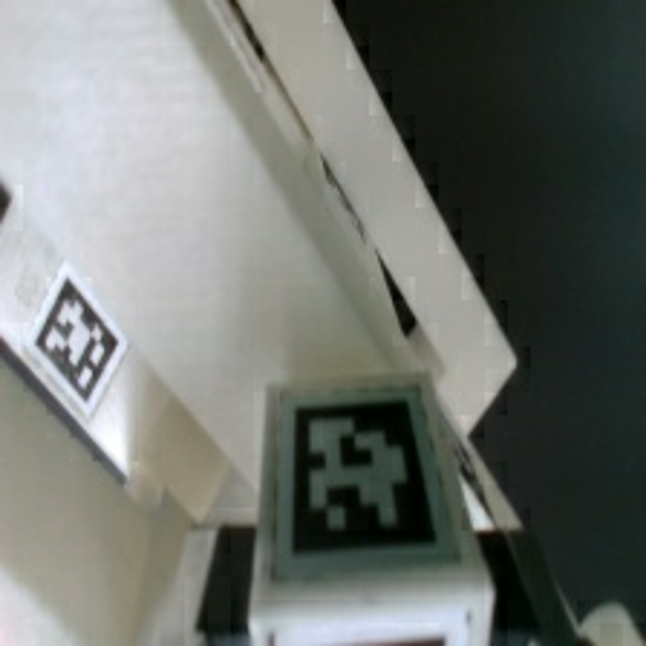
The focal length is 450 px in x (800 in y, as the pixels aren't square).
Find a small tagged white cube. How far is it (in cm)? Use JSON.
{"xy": [367, 537], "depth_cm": 6.3}
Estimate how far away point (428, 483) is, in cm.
6.9
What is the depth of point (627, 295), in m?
0.204
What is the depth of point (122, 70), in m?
0.074
